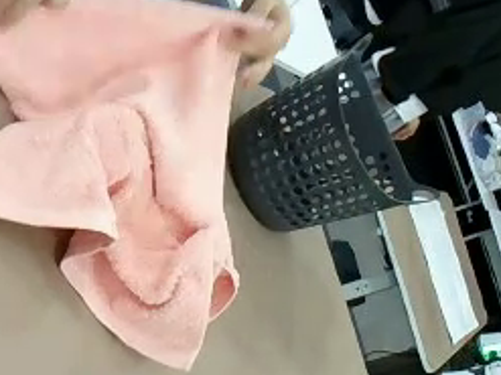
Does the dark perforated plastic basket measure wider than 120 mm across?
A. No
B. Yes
B
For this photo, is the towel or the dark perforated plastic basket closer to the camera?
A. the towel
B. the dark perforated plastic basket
A
